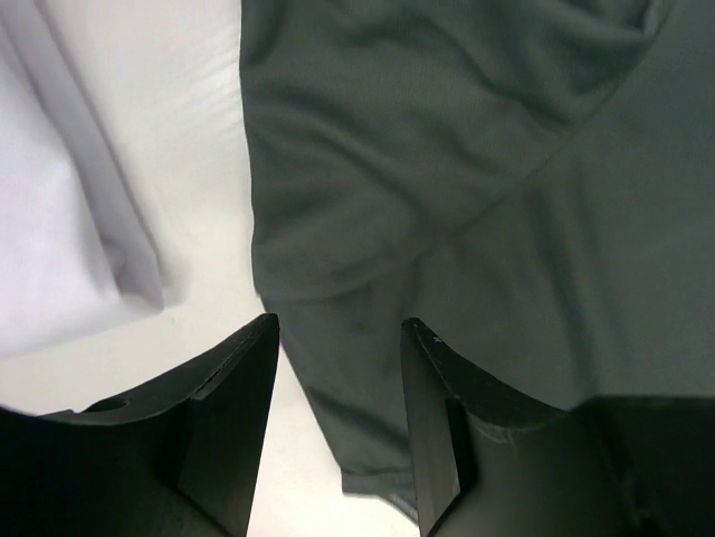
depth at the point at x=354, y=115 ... 0.17 metres
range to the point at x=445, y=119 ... 0.16 metres
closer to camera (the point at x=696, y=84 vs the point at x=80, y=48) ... the point at x=696, y=84
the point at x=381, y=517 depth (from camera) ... 0.25 metres
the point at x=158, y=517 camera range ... 0.07 metres
